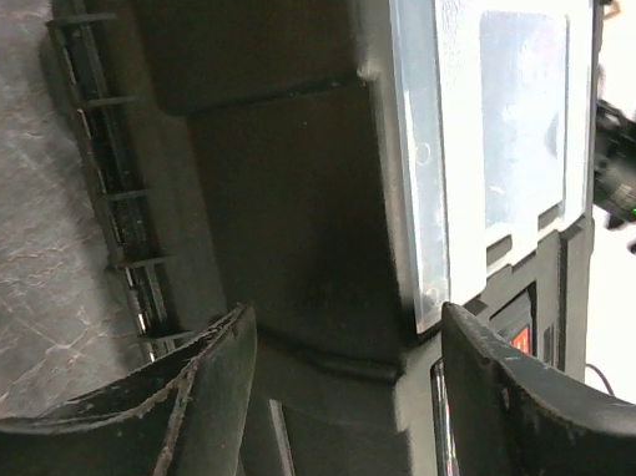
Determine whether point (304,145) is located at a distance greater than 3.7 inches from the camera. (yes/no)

Yes.

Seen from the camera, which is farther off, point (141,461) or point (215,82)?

Point (215,82).

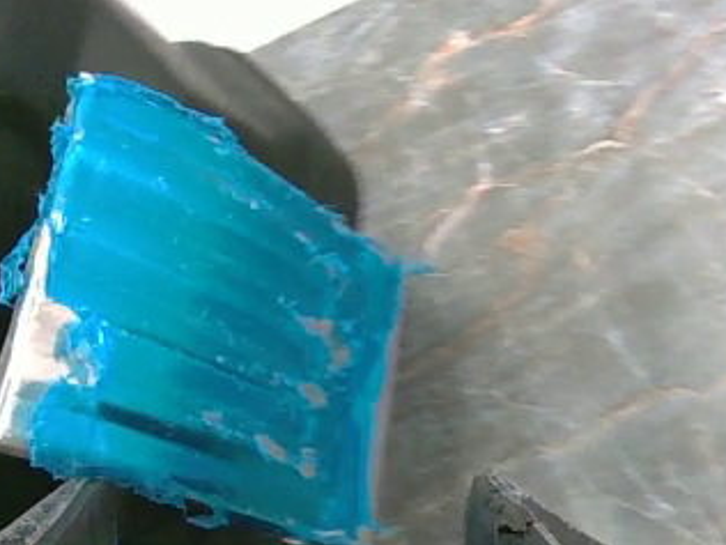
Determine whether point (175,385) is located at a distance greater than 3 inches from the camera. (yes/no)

Yes.

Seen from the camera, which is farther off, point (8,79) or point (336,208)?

Point (336,208).

